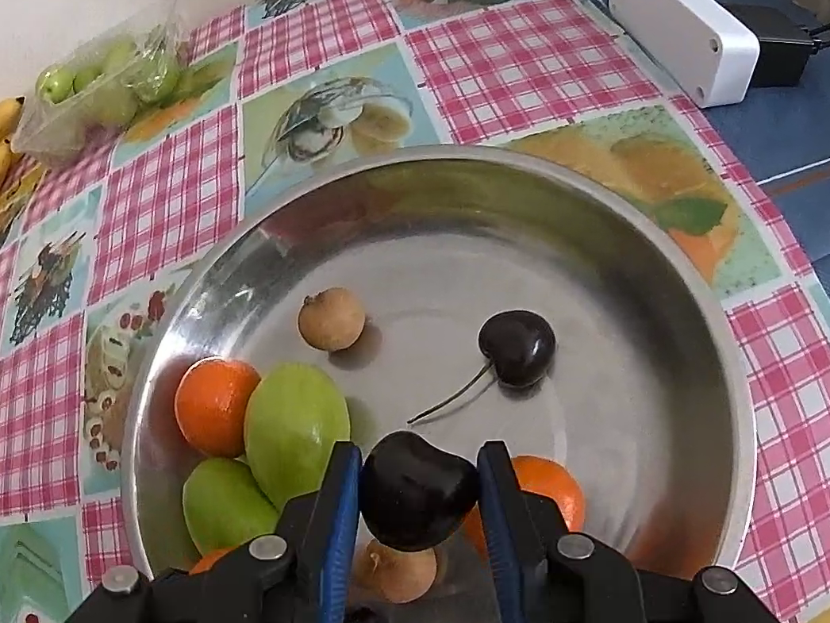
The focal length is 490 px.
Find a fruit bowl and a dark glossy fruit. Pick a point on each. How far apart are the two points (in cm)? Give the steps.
Fruit bowl: pixel (444, 239), depth ≈ 20.8 cm
Dark glossy fruit: pixel (519, 342), depth ≈ 16.6 cm
Difference in the image plane ≈ 4.9 cm
Depth difference = 20.8 - 16.6 = 4.2 cm
Distance = √(difference in the image plane² + depth difference²) = √(4.9² + 4.2²) = 6.5 cm
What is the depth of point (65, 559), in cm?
19.6
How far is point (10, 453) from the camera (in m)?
0.238
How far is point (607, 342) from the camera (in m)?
0.174
